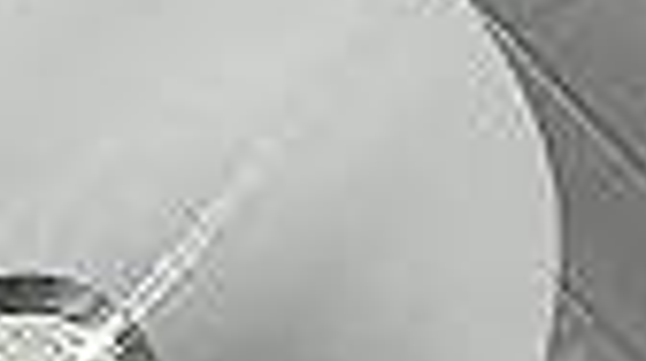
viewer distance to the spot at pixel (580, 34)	31.1 cm
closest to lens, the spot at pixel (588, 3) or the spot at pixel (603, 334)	the spot at pixel (588, 3)
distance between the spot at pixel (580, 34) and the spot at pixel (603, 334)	16.0 cm
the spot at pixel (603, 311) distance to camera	37.6 cm
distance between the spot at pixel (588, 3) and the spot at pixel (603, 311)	15.7 cm
